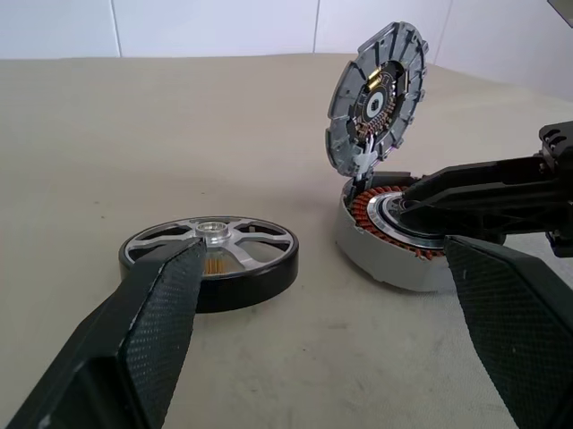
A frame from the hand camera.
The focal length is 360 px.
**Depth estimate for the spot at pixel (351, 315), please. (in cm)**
16.4 cm

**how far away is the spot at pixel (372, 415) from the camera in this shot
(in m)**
0.126 m

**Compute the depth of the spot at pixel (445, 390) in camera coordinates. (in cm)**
13.6 cm

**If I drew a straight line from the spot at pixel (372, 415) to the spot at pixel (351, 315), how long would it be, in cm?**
4.6 cm

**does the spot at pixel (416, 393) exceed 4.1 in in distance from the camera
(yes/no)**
yes

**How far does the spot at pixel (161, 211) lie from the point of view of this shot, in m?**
0.221 m

